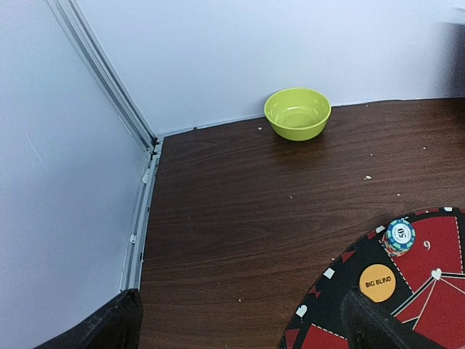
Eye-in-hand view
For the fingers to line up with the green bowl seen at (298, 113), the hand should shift 9.9 cm to the right.
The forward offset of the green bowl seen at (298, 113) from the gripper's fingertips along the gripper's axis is 37.8 cm.
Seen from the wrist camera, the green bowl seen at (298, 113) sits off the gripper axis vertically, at 2.1 cm up.
